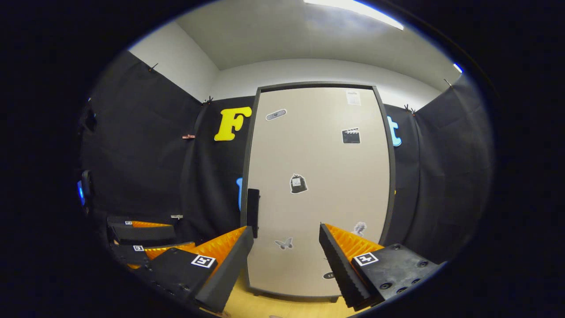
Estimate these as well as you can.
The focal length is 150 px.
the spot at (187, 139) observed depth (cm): 89
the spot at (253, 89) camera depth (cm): 108
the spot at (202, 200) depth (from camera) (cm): 82
